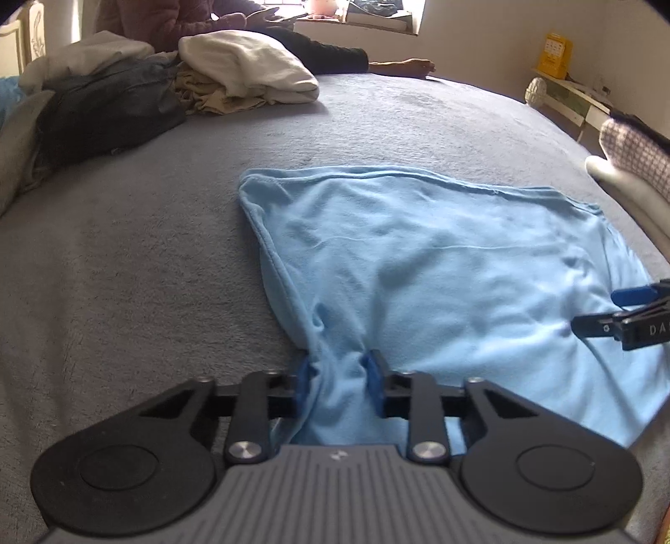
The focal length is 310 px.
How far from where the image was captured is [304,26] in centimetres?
120.9

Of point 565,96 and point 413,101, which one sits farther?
point 565,96

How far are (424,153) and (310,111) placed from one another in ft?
0.604

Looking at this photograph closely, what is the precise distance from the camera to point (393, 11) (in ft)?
4.355

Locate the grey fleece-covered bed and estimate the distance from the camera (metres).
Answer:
[146, 259], 0.195 metres

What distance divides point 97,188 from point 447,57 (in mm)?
1784

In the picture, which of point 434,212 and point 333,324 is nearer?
point 333,324

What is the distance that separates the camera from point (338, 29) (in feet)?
4.073

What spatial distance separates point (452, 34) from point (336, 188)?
171.1 centimetres

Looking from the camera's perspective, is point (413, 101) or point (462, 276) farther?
point (413, 101)

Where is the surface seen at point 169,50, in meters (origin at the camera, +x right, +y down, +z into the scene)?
(-0.345, -0.471, 0.452)

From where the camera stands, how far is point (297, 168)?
0.292 m

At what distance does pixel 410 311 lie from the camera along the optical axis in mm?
181

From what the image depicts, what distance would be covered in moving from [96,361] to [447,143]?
455 millimetres

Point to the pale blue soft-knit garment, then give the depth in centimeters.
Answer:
[439, 268], 20.5 centimeters

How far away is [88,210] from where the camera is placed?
8.87 inches

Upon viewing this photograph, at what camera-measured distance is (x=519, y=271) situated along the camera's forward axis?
0.219 metres

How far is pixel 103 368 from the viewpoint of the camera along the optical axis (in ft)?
0.452

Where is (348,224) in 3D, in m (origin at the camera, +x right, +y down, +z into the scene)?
(0.009, -0.037, 0.222)
